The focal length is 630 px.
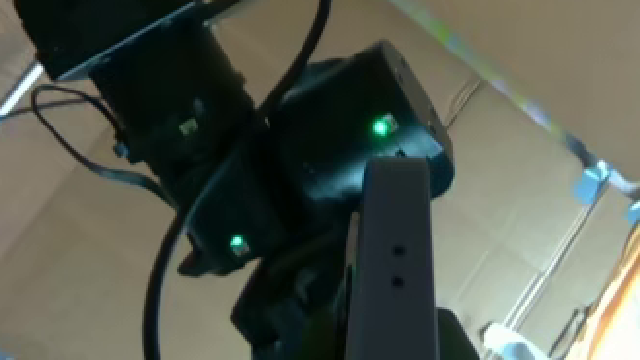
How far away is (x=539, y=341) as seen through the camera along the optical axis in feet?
3.678

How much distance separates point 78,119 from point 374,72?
63.9cm

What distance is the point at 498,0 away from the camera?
832mm

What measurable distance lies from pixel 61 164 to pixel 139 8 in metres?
0.698

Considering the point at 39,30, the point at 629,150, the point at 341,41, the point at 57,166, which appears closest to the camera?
the point at 39,30

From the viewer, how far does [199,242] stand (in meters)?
0.288

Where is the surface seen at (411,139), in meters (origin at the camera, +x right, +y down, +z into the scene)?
(0.037, -0.017, 0.254)

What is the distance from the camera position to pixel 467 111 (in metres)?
1.094

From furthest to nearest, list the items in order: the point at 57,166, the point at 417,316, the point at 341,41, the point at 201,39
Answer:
the point at 341,41
the point at 57,166
the point at 201,39
the point at 417,316

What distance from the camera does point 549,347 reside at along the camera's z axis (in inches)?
44.23

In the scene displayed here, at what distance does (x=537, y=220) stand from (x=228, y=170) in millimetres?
946

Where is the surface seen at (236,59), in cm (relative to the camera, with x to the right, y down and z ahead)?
(-13.4, -19.7, 102.5)

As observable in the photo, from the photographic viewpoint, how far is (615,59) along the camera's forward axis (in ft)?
2.515

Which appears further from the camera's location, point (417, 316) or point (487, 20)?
point (487, 20)

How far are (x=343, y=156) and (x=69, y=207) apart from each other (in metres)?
0.825

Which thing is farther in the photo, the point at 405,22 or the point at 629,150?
the point at 405,22

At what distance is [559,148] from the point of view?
1.121 meters

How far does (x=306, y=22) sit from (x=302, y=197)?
81.8 centimetres

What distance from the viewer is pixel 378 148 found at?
0.256 m

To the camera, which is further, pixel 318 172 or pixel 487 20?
pixel 487 20

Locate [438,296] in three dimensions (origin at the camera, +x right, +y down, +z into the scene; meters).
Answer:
(0.204, 0.197, 1.092)

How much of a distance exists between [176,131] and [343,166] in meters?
0.071

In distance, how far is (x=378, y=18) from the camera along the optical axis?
1068 mm
